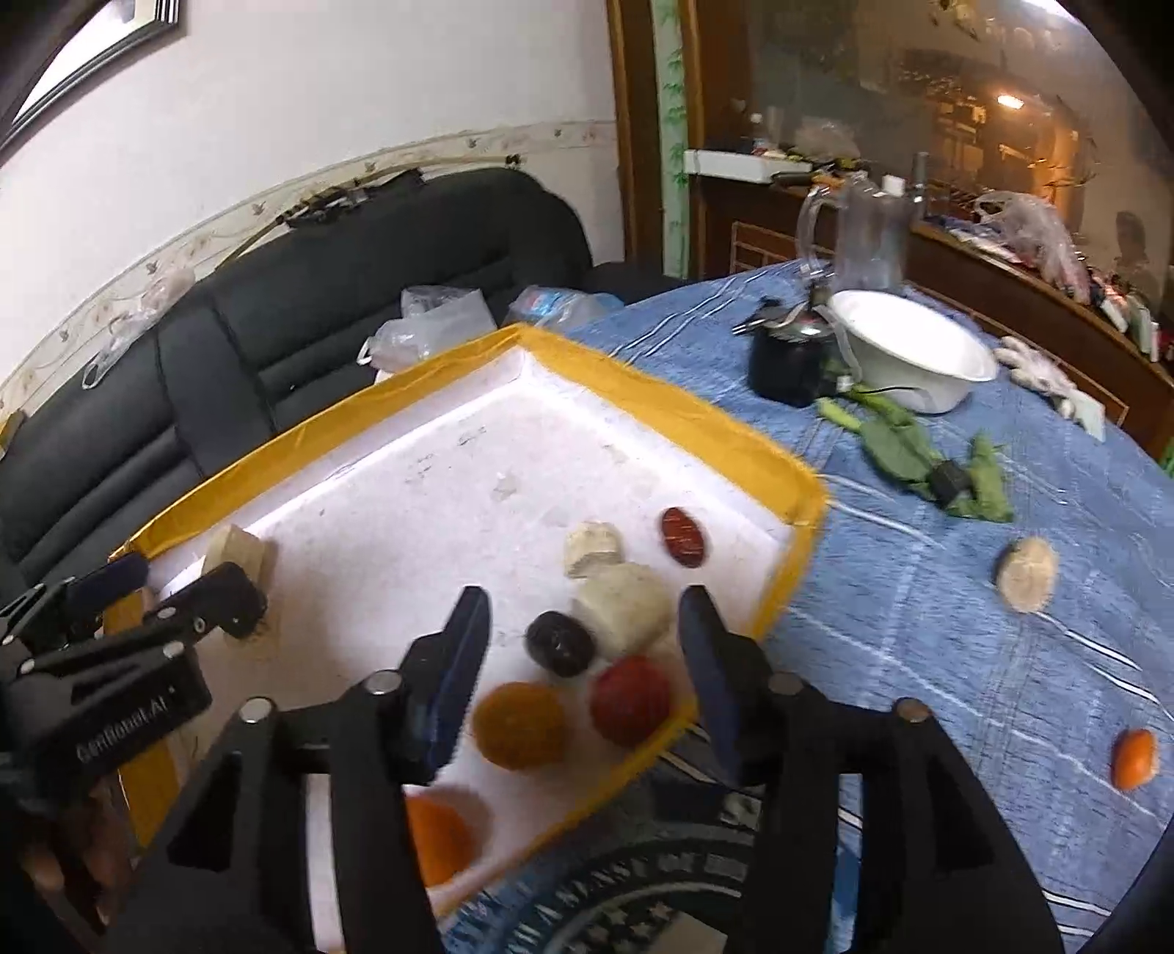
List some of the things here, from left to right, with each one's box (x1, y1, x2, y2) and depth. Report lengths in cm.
orange round fruit: [406, 795, 476, 888]; 10.0 cm
orange round fruit: [472, 682, 568, 771]; 12.8 cm
black round object: [525, 611, 596, 678]; 15.7 cm
beige round slice: [564, 522, 623, 578]; 18.4 cm
beige round slice: [572, 563, 673, 659]; 15.7 cm
dark red ball: [590, 655, 672, 748]; 13.5 cm
red date: [660, 507, 707, 569]; 19.6 cm
clear glass pitcher: [797, 172, 914, 292]; 30.5 cm
white bowl: [829, 291, 998, 413]; 30.8 cm

